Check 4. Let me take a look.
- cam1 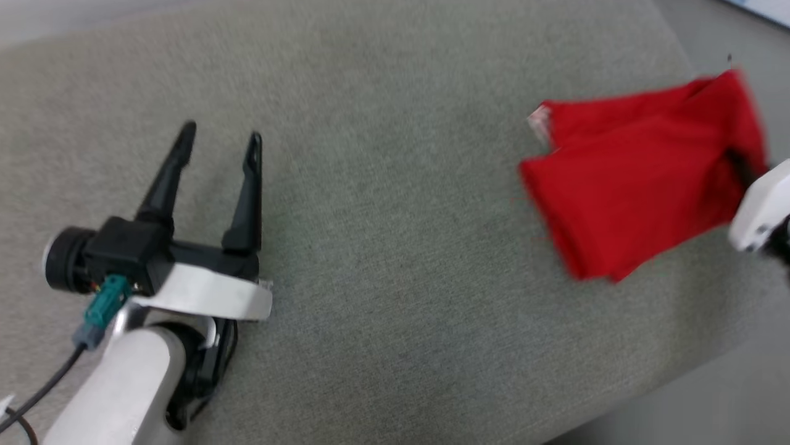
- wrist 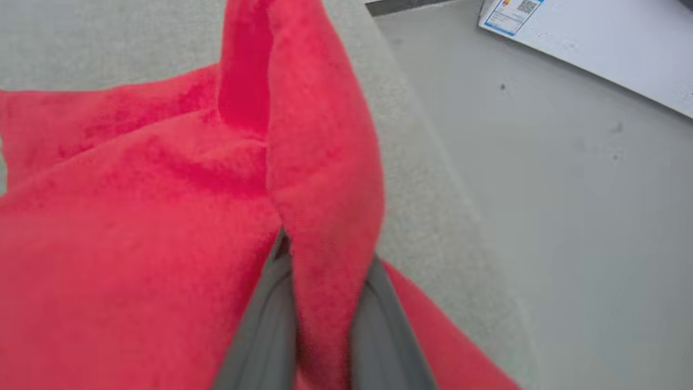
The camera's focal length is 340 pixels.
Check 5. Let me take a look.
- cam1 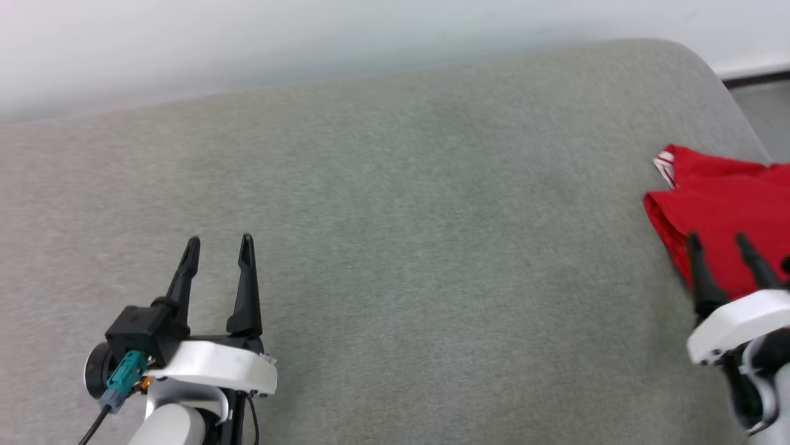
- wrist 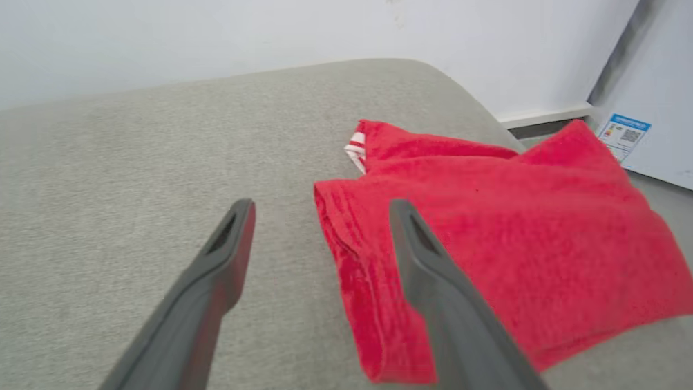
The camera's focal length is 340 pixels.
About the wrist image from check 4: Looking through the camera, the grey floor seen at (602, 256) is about 69.0 centimeters away.
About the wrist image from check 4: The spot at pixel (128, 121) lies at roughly 16.0 centimeters from the camera.
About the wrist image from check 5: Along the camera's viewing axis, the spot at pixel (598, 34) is 72.4 centimeters out.
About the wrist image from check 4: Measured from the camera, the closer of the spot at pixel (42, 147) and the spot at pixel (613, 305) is the spot at pixel (42, 147).
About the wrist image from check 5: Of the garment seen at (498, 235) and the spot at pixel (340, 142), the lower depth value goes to the garment seen at (498, 235).
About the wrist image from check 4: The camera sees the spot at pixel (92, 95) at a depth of 16.1 centimeters.
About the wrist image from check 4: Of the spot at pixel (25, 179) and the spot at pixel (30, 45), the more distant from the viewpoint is the spot at pixel (30, 45).
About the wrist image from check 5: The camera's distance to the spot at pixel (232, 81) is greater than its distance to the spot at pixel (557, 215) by 18.5 centimeters.
